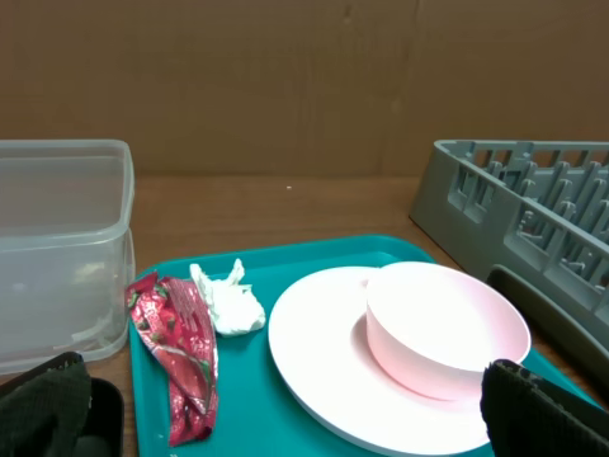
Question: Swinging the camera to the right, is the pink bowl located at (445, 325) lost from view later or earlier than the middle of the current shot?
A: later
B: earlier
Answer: A

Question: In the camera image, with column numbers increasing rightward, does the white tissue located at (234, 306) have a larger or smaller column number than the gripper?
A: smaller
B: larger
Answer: A

